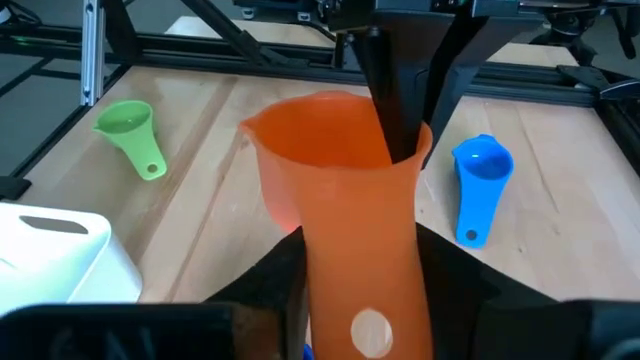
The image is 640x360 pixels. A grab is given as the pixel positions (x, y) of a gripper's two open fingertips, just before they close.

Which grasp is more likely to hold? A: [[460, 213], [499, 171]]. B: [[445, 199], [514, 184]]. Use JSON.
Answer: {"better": "B", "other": "too_narrow"}

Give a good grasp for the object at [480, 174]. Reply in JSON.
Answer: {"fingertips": [[444, 188], [513, 195]]}

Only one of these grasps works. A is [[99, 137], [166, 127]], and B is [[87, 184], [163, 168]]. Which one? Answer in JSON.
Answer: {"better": "A", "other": "finger_hits_object"}

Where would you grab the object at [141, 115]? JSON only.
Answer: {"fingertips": [[105, 158], [168, 139]]}

